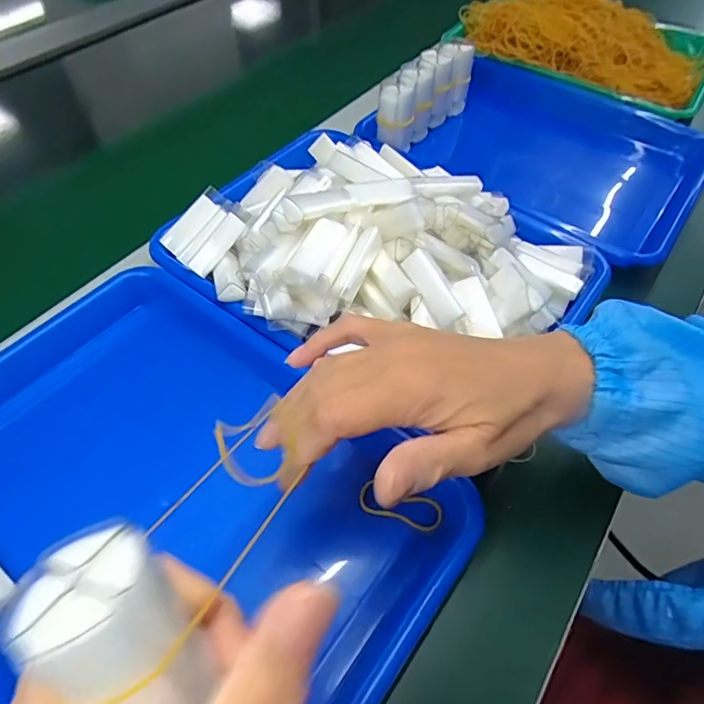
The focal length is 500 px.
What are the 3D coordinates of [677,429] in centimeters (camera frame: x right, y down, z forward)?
(15.7, 3.7, 24.1)

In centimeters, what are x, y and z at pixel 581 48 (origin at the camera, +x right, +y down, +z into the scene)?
(28.5, -37.6, 62.1)

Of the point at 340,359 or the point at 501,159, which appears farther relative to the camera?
the point at 501,159

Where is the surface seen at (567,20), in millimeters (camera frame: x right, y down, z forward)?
(267, -410, 618)

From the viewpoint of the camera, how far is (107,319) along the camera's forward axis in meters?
0.392

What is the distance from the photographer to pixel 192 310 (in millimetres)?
387

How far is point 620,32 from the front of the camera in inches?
24.87

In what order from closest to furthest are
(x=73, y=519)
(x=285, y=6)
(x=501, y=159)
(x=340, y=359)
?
(x=340, y=359) < (x=73, y=519) < (x=501, y=159) < (x=285, y=6)

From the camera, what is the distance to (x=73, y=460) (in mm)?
355

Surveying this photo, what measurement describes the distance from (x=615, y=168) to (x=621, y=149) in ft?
0.069

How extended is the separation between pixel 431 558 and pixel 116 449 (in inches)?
9.22

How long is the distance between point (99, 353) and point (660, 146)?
24.29 inches

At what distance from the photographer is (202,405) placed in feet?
1.239

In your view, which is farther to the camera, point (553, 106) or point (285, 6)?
point (285, 6)

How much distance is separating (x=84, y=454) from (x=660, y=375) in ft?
1.199

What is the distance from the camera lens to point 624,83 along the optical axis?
594mm

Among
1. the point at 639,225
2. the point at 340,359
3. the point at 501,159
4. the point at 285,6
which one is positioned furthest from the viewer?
the point at 285,6

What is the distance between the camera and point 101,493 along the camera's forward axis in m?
0.349

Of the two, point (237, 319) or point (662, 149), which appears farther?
point (662, 149)

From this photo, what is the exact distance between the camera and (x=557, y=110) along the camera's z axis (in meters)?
0.573

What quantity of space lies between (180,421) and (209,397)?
0.027m

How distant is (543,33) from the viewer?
60.5 cm

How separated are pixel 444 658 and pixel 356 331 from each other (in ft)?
0.803
